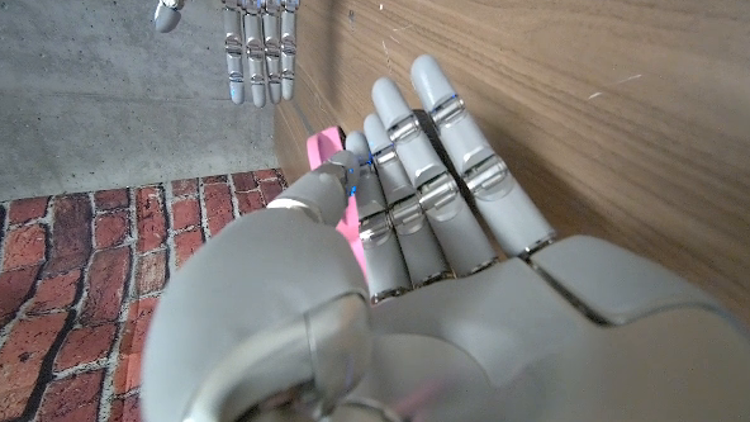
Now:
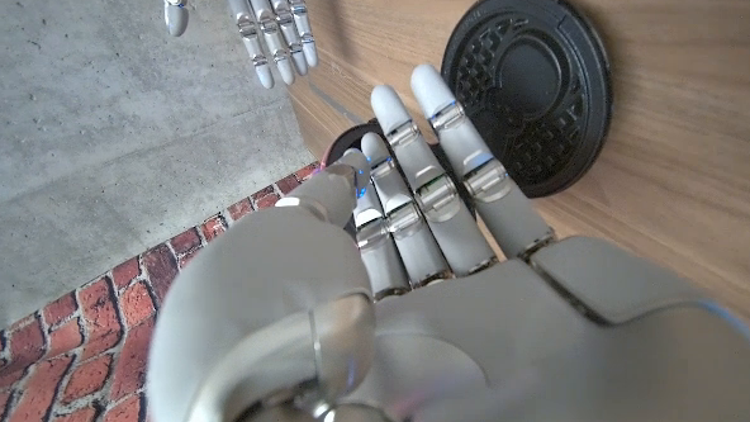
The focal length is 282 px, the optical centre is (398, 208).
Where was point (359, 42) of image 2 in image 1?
[340, 89]
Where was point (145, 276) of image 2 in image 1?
[48, 220]
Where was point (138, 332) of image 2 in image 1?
[13, 278]
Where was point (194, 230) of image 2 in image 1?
[126, 190]
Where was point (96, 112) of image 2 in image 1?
[68, 43]
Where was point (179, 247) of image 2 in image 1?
[101, 203]
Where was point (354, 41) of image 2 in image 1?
[336, 86]
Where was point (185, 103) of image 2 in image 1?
[167, 70]
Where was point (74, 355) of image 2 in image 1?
out of view
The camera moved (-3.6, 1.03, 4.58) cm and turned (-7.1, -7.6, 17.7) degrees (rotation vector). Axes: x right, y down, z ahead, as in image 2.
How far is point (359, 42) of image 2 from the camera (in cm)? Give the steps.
Same point in image 1: (340, 89)
Lens distortion: small, but non-square pixels can throw off triangulation
Depth by eye ≈ 37.9 cm
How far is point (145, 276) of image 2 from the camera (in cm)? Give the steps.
Same point in image 1: (48, 220)
Lens distortion: small
Without the rotation = (48, 220) rotated by (7.1, 7.6, -17.7) degrees = (146, 271)
Parallax in y = 271 - 276 = -5 px, too small to triangulate
Depth by eye ≈ 68.5 cm
